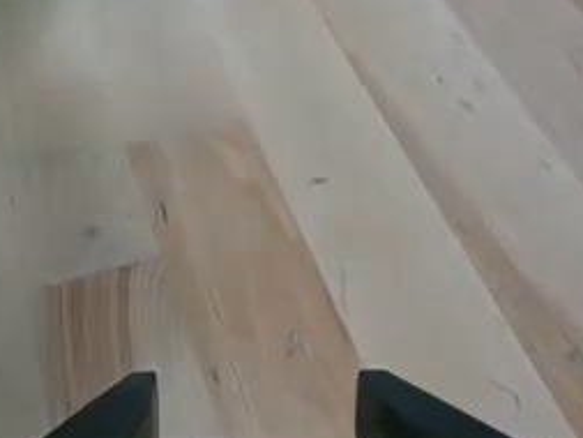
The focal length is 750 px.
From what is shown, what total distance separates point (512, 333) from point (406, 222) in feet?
0.15

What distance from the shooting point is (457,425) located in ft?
0.29

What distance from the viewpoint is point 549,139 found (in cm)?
26.0

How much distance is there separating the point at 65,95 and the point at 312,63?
3.57 inches

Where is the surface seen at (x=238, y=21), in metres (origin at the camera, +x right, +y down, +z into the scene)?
(-0.021, -0.075, 0.292)

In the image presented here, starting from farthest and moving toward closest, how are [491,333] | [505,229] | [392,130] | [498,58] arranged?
[498,58] → [392,130] → [505,229] → [491,333]

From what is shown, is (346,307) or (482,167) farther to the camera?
(482,167)

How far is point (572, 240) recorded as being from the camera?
0.773ft

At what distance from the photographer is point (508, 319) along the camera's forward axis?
219mm

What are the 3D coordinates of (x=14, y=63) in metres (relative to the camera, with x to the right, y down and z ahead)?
(-0.105, -0.059, 0.277)

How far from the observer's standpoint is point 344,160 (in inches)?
9.93

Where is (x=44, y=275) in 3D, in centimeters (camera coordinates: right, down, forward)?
(-7.6, 1.7, 22.2)

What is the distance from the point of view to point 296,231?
23.4cm

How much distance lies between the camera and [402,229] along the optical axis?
0.775 feet

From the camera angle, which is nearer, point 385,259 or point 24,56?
point 385,259

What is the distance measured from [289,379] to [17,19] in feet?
0.61

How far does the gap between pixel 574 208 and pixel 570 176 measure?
1.3 centimetres

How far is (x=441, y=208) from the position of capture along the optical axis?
0.24 meters

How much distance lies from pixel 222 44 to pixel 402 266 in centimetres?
11.4

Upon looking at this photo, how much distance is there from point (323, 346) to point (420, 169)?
7.2 cm

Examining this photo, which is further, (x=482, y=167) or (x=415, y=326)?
(x=482, y=167)

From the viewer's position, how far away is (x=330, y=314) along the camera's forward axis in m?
0.22

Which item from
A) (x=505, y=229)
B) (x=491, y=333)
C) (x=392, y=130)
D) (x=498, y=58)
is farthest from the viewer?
(x=498, y=58)
